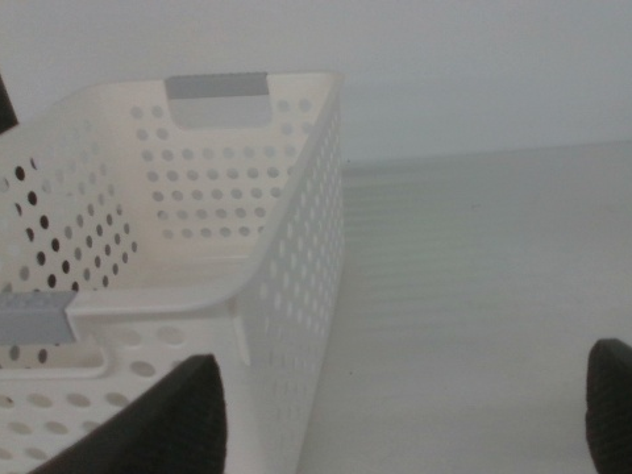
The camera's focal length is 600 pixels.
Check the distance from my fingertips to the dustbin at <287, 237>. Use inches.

5.9 inches

